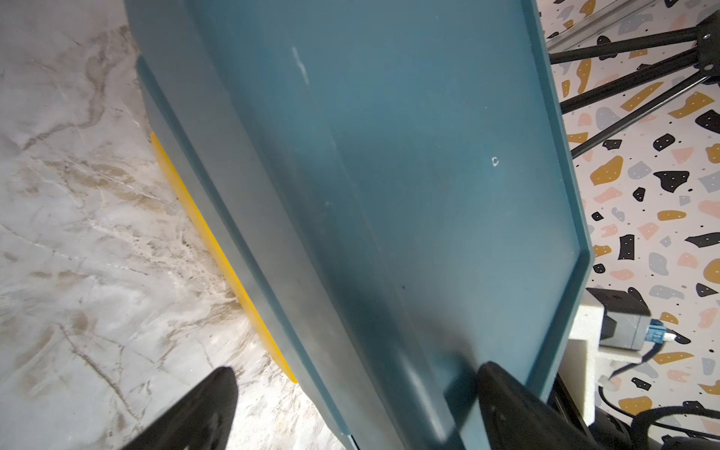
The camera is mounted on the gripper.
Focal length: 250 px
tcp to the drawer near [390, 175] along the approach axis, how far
0.010 metres.

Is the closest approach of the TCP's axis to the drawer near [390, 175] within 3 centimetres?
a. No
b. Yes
a

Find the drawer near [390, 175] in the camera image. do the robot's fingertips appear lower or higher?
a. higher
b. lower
b

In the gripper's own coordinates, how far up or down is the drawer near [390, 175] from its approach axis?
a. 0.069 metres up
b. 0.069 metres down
a

